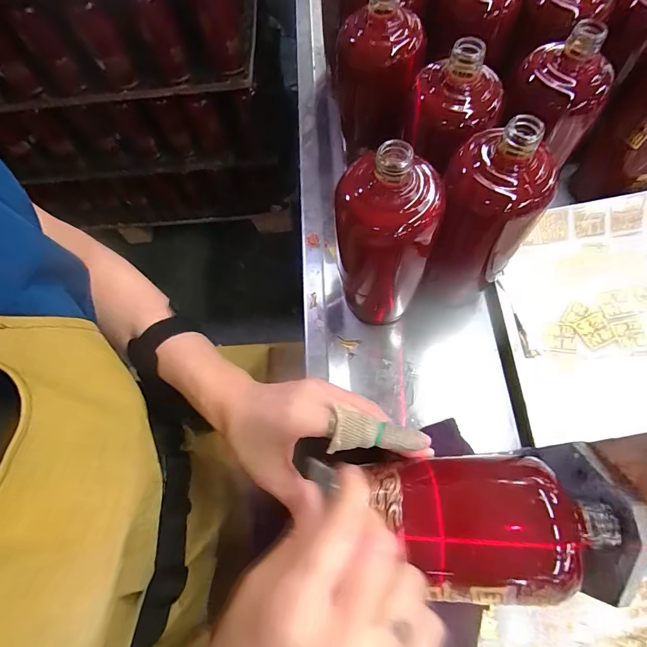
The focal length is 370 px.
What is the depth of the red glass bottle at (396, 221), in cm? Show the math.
Opposite edges: (409, 145), (352, 312)
Actual size ≈ 15.7 cm
Apparent size = √((409 - 352)² + (312 - 145)²) = 176 px
Depth = focal length × actual size / apparent size = 370 × 15.7 / 176 = 33.0 cm
